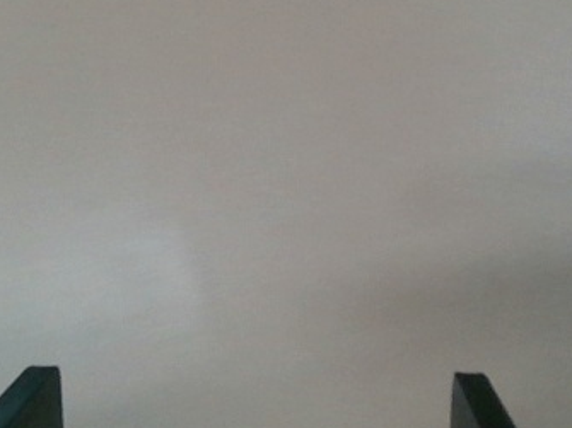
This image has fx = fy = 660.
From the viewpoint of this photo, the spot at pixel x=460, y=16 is 14.5 in away.
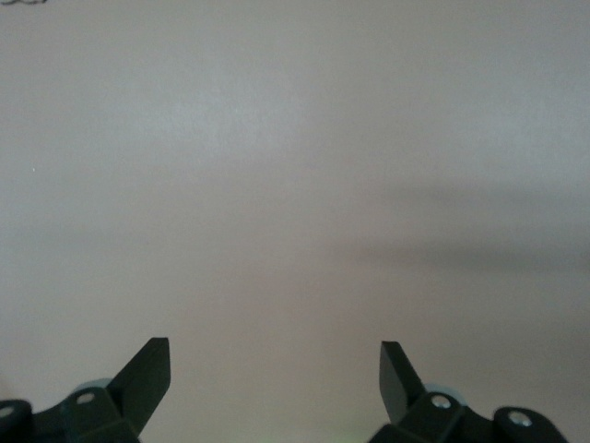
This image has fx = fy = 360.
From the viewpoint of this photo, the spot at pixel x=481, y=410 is 24.6 in away.
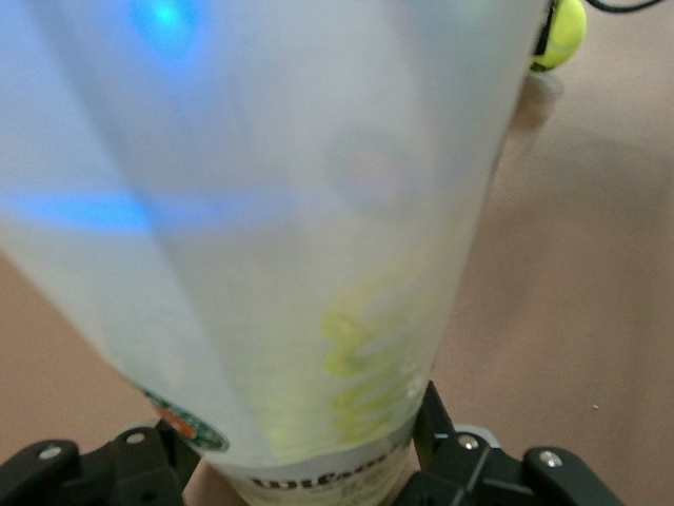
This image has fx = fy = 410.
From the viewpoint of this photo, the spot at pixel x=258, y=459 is 3.0 in away.
